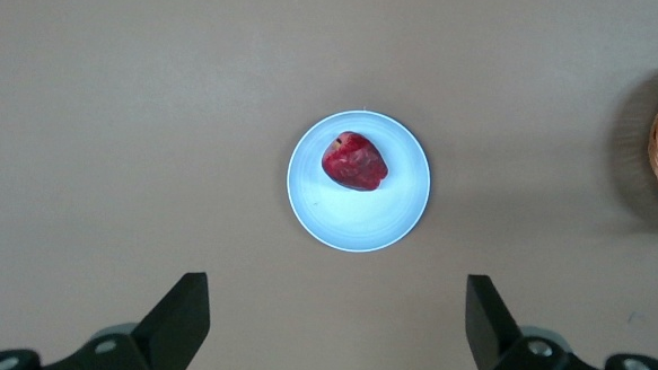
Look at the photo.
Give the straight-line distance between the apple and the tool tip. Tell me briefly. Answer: The apple is 15.9 inches away.
